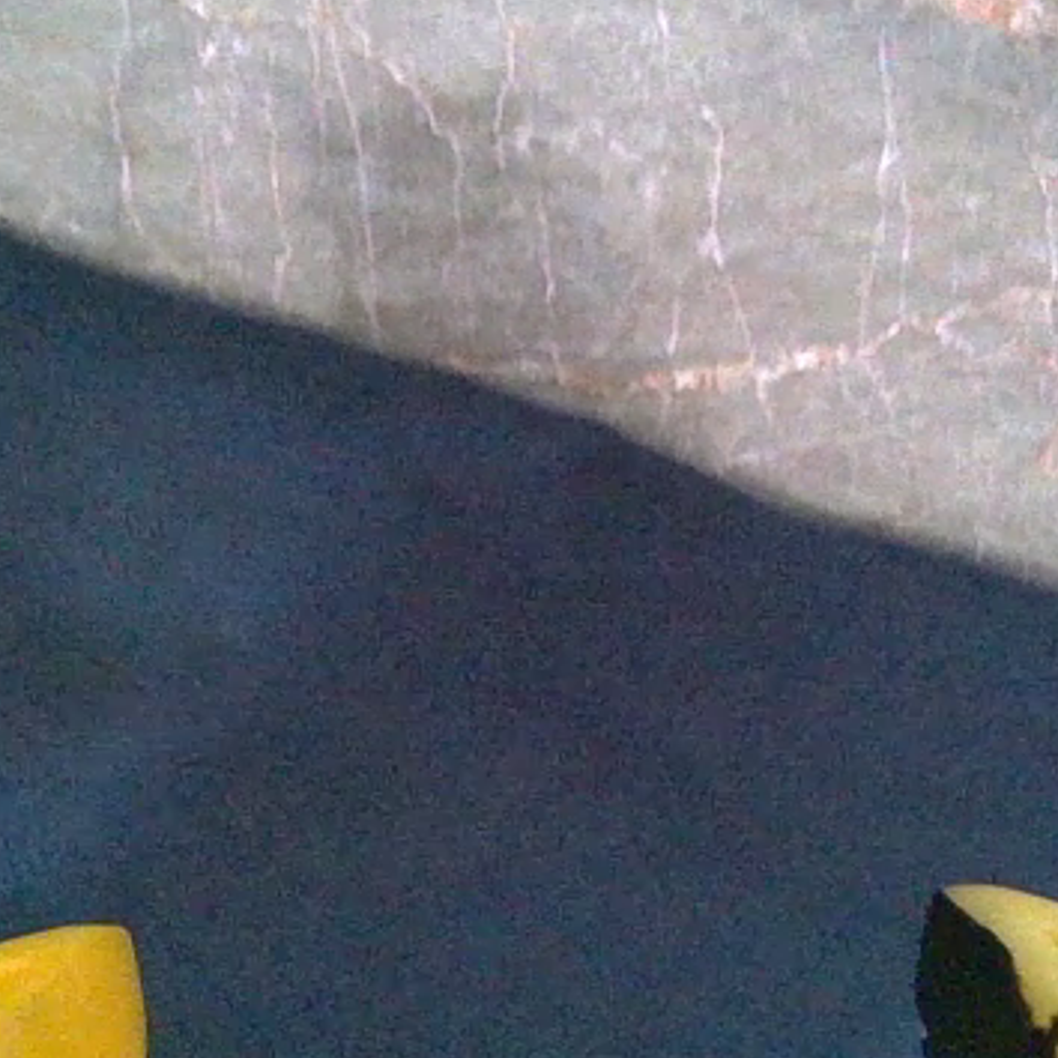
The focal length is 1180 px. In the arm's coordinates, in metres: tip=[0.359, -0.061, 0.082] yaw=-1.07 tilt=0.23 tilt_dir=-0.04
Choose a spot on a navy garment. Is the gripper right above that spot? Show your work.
Navy garment: at (321, 787)
Where the gripper would land: (469, 644)
Error right in the picture ≈ -0.022 m
Error up in the picture ≈ -0.021 m
Picture right, in the arm's axes = (cos(yaw), sin(yaw)) = (cos(-1.07), sin(-1.07)) = (0.480, -0.877)
Picture up, in the arm's axes = (-sin(yaw), cos(yaw)) = (0.877, 0.480)
Move = error right · picture right + error up · picture up = -0.022 · (0.480, -0.877) + (-0.021) · (0.877, 0.480) = (-0.029, 0.009) m
Target = tip + move = (0.359, -0.061) + (-0.029, 0.009) = (0.330, -0.052) m
Distance to move = √((-0.029)² + 0.009²) = 0.030 m
Lined up (within 0.02 m)? 0.030 ≥ 0.02, so no
